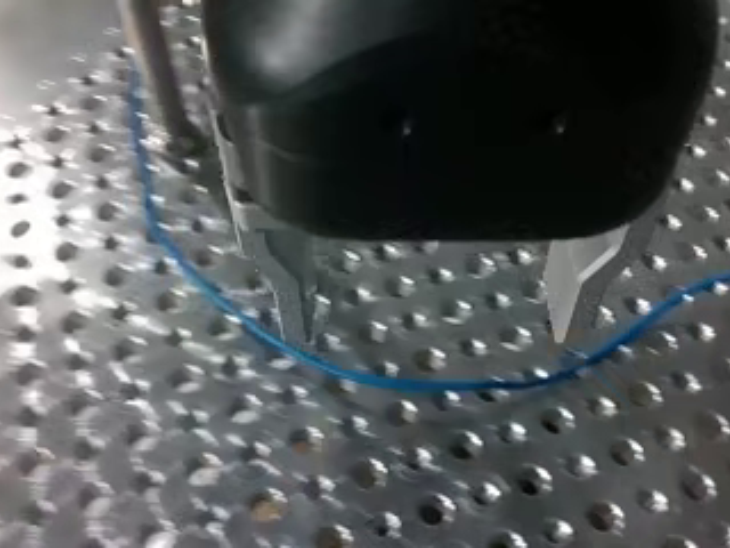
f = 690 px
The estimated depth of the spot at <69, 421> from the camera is 197 mm.
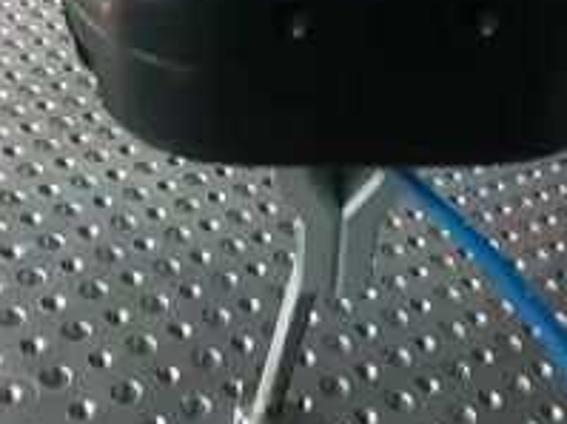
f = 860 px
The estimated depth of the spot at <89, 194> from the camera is 319 mm.
